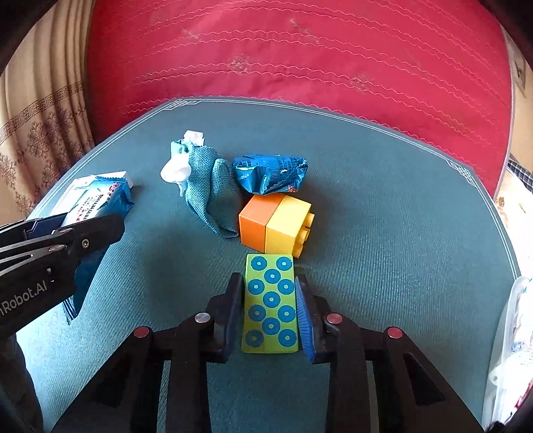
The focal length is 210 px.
The longest measurement of the crumpled blue wrapper is around 4.5cm.
Of the teal mat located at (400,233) and the red quilt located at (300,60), the more remote from the camera is the red quilt.
From the teal mat to the red quilt it is 47.5cm.
